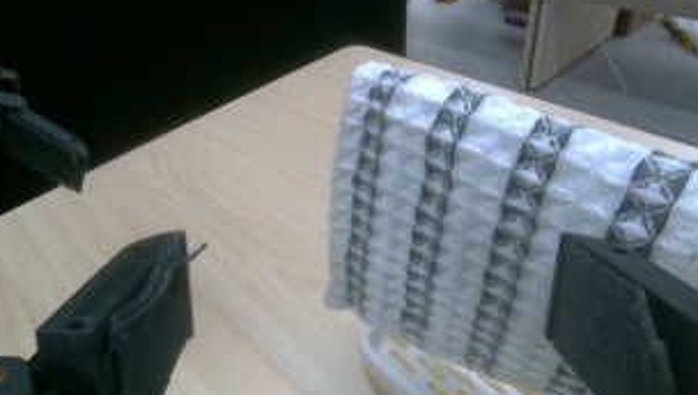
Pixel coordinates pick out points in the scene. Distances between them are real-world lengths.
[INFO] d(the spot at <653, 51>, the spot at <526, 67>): 57 cm.
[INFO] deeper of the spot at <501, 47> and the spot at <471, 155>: The spot at <501, 47>.
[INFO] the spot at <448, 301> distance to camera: 21 cm.
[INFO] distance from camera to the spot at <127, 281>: 7 cm.
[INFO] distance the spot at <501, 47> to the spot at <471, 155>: 214 cm.
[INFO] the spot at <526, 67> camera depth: 180 cm.
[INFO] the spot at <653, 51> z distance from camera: 197 cm.
